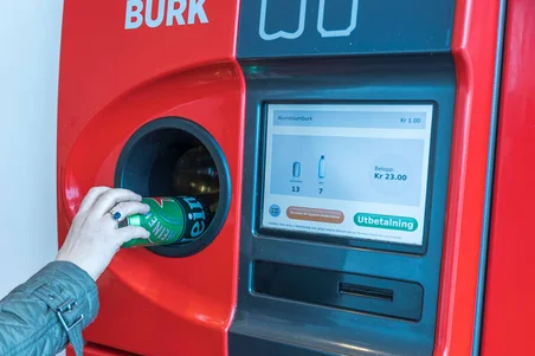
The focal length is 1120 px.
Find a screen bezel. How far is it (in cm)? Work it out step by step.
Location: (327, 237)
Opposite edges: (256, 166), (431, 199)
Size in the image = √((431 - 256)² + (199 - 166)²) = 178 px
Real size ≈ 22.1 cm
Depth = focal length · real size / size in the image = 1120 · 22.1 / 178 = 139.1 cm
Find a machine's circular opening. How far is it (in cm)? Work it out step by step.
Location: (178, 173)
Opposite edges: (146, 124), (218, 233)
Size in the image = √((218 - 146)² + (233 - 124)²) = 131 px
Real size ≈ 18.8 cm
Depth = focal length · real size / size in the image = 1120 · 18.8 / 131 = 160.7 cm
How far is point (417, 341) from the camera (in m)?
1.330
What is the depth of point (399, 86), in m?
1.308
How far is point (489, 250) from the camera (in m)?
1.352
